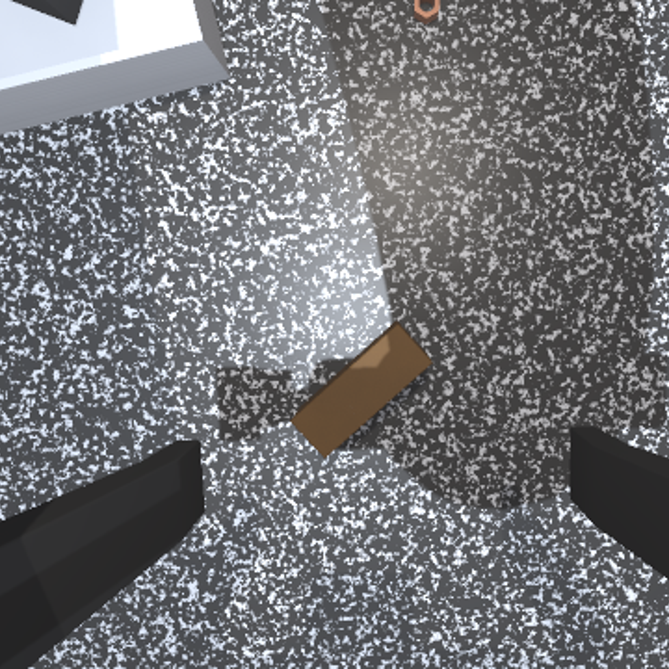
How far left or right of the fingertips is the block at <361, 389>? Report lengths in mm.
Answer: 12 mm to the left
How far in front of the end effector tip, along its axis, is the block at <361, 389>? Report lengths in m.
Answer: 0.100 m
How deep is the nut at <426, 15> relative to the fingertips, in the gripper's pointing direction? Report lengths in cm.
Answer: 13.2 cm
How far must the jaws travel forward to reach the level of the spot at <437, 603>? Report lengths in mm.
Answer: 134 mm
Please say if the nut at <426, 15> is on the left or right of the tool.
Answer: Right
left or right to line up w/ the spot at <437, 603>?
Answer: Right
